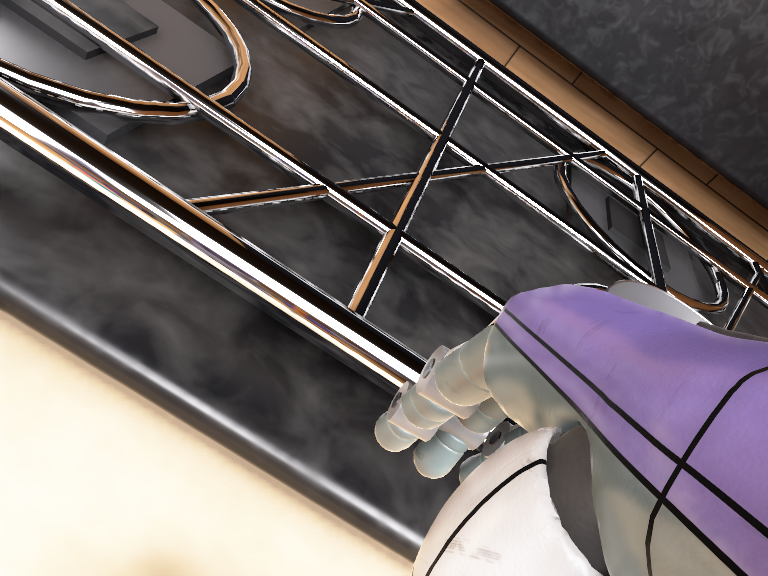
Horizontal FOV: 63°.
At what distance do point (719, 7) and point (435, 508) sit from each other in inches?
43.76

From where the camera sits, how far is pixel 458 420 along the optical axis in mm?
207

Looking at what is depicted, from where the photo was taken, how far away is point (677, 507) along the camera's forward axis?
0.064m

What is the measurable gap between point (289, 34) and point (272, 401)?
0.429m

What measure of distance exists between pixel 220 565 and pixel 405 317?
0.743 ft

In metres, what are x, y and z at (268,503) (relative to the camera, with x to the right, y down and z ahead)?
(-0.063, 0.118, 0.345)

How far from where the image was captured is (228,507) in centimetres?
33.2

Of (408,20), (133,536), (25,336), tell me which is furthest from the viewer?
(408,20)

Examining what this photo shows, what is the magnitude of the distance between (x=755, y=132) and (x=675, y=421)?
1.350 metres

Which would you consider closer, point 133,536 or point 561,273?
point 133,536

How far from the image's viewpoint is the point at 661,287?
0.705 m

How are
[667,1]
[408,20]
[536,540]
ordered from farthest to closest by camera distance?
[667,1]
[408,20]
[536,540]

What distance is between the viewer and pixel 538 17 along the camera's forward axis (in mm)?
1185

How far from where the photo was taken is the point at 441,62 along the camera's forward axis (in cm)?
83.6

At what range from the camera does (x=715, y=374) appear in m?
0.071

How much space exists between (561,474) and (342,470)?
0.285m

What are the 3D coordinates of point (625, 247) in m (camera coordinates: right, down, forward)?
(0.309, -0.052, 0.808)

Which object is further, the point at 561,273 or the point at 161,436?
the point at 561,273

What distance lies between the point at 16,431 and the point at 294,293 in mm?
154

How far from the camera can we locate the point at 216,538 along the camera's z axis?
31.8cm

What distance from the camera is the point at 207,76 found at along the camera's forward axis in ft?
1.779

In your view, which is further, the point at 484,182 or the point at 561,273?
the point at 484,182

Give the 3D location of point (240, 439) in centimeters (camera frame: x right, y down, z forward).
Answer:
(-7.7, 8.1, 34.0)
